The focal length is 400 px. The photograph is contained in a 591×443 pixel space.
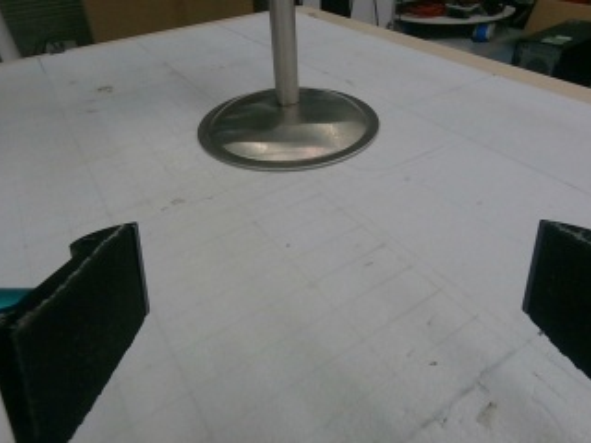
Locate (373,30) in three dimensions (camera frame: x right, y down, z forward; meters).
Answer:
(0.108, -0.263, 0.551)

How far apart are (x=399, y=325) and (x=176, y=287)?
4.27 inches

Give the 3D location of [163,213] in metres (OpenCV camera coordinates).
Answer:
(-0.082, -0.005, 0.247)

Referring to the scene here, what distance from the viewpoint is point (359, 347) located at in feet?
0.551

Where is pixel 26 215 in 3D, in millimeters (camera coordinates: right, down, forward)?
(-172, -4, 254)

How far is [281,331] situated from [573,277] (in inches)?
4.87

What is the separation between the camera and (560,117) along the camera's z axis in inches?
12.75

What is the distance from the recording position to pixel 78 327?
6.0 centimetres

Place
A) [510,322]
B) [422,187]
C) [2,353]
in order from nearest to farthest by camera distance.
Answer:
[2,353] < [510,322] < [422,187]

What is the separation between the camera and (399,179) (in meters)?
0.264

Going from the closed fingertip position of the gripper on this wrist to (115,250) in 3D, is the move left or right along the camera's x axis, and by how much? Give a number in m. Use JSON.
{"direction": "left", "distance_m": 0.040}

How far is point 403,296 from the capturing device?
18.8cm

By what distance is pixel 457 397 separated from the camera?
0.490 ft

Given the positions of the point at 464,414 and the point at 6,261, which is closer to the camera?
the point at 464,414

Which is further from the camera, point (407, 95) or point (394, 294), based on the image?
point (407, 95)

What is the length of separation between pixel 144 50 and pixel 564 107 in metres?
0.487

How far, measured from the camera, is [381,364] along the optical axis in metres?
0.162

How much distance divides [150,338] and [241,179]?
0.422 ft

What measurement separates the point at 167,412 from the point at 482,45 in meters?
2.797

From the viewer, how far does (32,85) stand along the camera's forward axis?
45.0 centimetres

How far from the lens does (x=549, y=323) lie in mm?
80

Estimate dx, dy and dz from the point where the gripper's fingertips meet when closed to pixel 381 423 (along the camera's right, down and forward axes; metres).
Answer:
(0.023, 0.066, 0.031)

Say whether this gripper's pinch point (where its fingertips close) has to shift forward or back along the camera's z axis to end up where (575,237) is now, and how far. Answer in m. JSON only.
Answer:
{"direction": "back", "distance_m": 0.040}

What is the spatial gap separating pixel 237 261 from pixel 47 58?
1.665 ft

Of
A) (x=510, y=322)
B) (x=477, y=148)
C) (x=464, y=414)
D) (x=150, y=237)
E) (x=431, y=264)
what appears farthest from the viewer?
(x=477, y=148)

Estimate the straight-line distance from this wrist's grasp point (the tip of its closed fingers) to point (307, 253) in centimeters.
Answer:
10.2
